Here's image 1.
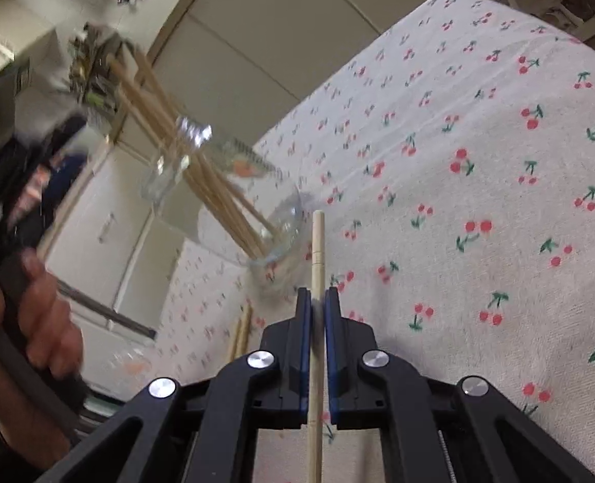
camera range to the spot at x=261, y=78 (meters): 0.976
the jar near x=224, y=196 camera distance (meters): 0.213
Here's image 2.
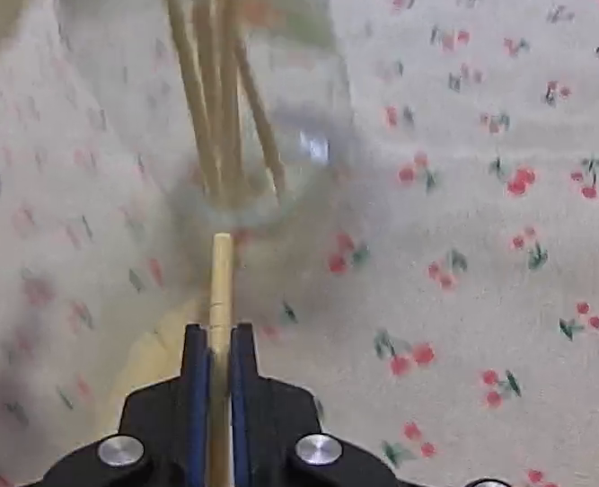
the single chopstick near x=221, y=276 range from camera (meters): 0.140
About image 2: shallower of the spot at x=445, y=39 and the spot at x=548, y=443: spot at x=548, y=443
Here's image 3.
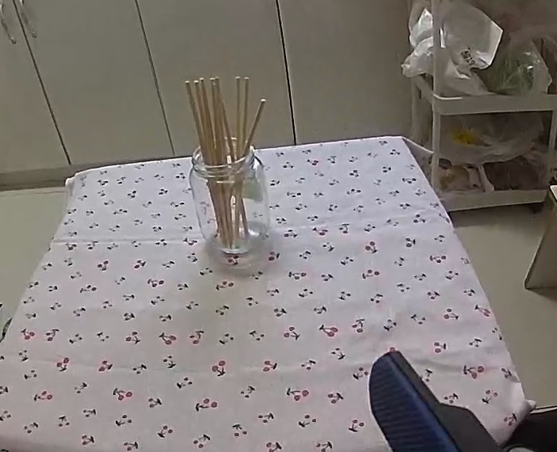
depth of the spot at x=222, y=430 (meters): 0.380
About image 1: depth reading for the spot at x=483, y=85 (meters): 0.149
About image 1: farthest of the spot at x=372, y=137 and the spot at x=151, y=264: spot at x=151, y=264
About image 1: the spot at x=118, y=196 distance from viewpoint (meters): 1.227
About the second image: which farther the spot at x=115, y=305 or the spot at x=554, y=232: spot at x=115, y=305
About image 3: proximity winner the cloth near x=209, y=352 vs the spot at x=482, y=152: cloth near x=209, y=352
